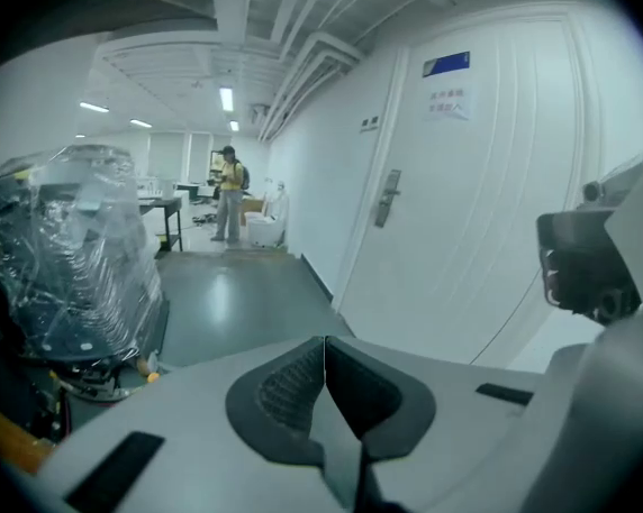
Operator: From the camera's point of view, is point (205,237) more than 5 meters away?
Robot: No.
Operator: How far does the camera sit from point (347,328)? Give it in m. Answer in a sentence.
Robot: The distance between the camera and point (347,328) comes out to 1.30 meters.
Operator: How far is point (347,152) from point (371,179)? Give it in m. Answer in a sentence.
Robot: Measured point to point, point (347,152) and point (371,179) are 0.46 meters apart.
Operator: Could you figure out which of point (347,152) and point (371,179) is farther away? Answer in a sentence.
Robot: Of the two, point (347,152) and point (371,179), the farther is point (347,152).
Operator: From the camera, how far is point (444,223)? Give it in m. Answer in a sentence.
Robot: The depth of point (444,223) is 0.65 meters.
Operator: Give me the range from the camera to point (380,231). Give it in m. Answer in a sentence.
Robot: The image puts point (380,231) at a depth of 1.01 meters.
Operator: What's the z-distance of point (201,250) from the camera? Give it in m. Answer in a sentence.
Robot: From where the picture was taken, point (201,250) is about 2.26 meters away.
